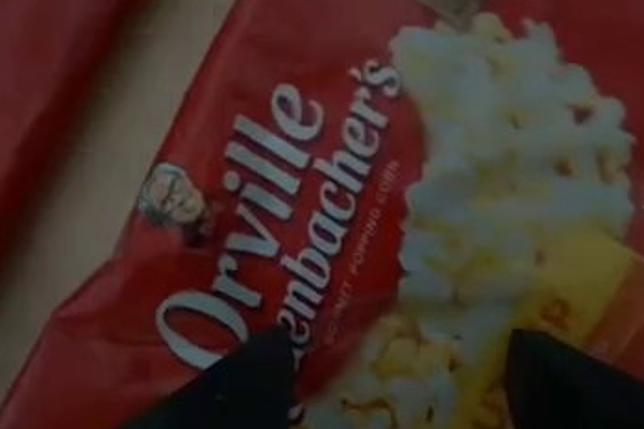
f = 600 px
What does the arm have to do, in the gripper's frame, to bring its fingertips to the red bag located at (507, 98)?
right by 1.8 cm, then up by 4.5 cm, then forward by 1.1 cm
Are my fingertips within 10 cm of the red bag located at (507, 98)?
yep
